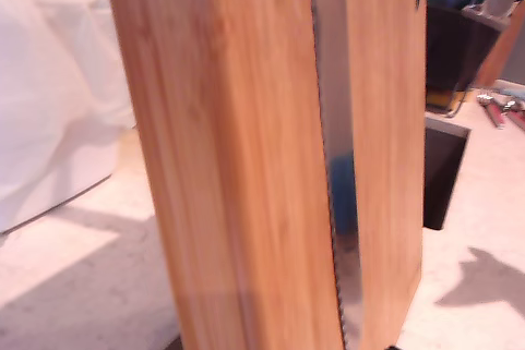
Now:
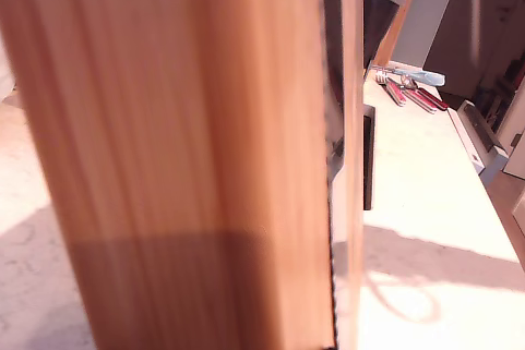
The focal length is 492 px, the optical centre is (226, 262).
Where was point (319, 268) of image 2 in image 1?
[322, 267]
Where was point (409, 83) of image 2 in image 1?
[514, 104]
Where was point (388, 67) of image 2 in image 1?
[494, 86]
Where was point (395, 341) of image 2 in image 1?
[436, 345]
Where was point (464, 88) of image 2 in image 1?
out of view
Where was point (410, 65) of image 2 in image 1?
[520, 85]
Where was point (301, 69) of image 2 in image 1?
[302, 155]
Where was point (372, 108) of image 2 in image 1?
[468, 130]
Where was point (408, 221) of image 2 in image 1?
[477, 243]
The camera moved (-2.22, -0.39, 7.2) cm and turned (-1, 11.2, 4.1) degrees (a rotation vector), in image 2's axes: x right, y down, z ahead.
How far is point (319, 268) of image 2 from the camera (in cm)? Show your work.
Match in image 1: (322, 267)
Lens distortion: small
Without the rotation = (322, 267) rotated by (1, -11.2, -4.1) degrees = (225, 255)
Parallax in x = 225 - 319 = -94 px
Pixels from centre = 225 - 226 = -1 px
Depth = (focal length · move right - pixels from centre · move ahead) / parallax = (492 · (-2.22) - (-1) · 7.2) / (-94) = (-1092.24 - (-7.2)) / (-94) = -1085.04 / (-94) = 11.5 cm
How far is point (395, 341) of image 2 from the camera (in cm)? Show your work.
Match in image 1: (436, 345)
Lens distortion: small
Without the rotation = (436, 345) rotated by (1, -11.2, -4.1) degrees = (334, 320)
Parallax in x = 334 - 395 = -61 px
Pixels from centre = 334 - 226 = 108 px
Depth = (focal length · move right - pixels from centre · move ahead) / parallax = (492 · (-2.22) - 108 · 7.2) / (-61) = (-1092.24 - 777.6) / (-61) = -1869.84 / (-61) = 30.7 cm
